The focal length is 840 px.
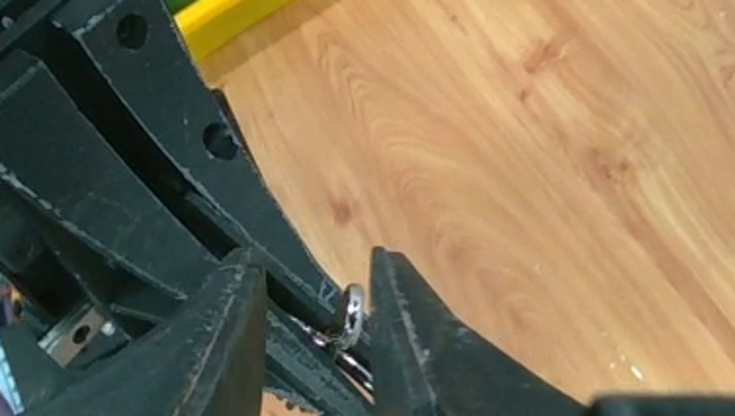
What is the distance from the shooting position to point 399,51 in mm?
576

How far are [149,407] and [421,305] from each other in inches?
1.69

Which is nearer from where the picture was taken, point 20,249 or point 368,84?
point 20,249

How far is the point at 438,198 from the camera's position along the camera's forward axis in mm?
537

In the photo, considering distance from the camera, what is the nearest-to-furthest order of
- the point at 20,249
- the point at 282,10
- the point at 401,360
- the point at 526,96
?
the point at 401,360, the point at 20,249, the point at 526,96, the point at 282,10

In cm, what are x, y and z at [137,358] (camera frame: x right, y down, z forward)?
(-2.6, 1.7, 9.3)

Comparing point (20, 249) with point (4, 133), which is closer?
point (4, 133)

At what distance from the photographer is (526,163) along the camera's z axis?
1.765 feet

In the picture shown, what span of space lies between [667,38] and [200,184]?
0.449 metres

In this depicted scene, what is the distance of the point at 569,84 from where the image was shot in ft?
1.809

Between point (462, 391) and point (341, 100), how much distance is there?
19.51 inches

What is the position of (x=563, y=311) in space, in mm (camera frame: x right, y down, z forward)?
(114, 60, 504)

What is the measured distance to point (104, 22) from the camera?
170mm

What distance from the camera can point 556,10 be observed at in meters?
0.571

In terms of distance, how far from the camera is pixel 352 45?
0.583 m

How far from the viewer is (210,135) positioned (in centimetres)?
19.0

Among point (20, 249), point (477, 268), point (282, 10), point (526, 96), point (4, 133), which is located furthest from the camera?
point (282, 10)

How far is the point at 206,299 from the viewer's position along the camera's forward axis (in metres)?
0.113

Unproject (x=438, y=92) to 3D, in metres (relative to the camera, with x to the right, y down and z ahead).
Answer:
(0.047, -0.078, 0.562)

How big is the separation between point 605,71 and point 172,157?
0.427 meters

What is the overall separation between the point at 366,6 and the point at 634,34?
18.2 cm
